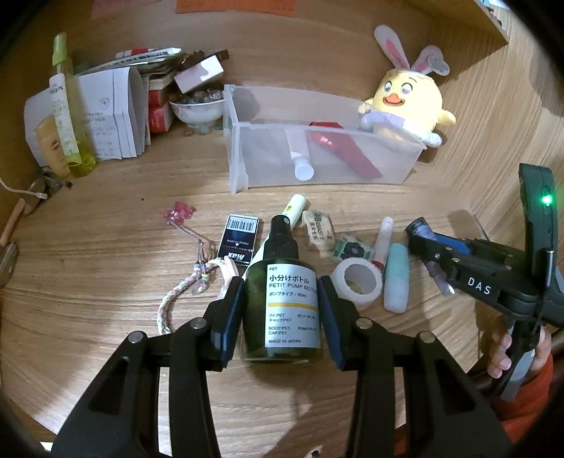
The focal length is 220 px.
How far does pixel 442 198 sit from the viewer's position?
29.7 cm

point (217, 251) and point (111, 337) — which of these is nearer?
point (111, 337)

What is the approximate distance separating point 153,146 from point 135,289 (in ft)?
0.74

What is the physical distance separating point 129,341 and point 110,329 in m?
0.09

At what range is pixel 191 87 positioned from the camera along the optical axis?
0.835 feet

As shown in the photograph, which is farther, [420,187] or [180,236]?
[420,187]

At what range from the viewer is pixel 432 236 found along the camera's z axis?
17.9cm

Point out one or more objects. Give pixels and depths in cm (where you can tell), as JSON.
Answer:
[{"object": "white tube", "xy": [300, 155], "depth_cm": 20.8}, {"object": "clear plastic bin", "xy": [243, 165]}, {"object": "white tape roll", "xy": [356, 282], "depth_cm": 16.5}, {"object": "red flat case", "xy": [338, 151], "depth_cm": 21.5}, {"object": "dark green pump bottle", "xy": [287, 299], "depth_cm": 9.3}]

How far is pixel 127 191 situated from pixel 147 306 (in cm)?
14.4

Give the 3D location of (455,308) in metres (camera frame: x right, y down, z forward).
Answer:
(0.182, 0.084, 0.161)

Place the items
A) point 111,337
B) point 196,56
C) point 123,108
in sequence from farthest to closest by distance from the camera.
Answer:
point 196,56 > point 123,108 > point 111,337

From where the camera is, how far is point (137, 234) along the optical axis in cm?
16.7

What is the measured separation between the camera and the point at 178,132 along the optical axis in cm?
29.7

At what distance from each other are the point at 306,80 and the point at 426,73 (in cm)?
25.5

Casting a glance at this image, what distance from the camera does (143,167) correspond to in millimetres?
230

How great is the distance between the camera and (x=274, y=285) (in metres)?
0.10

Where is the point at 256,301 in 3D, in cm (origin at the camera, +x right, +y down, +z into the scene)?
(-1.2, 3.4, 9.5)

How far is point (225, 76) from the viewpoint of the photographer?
317 millimetres
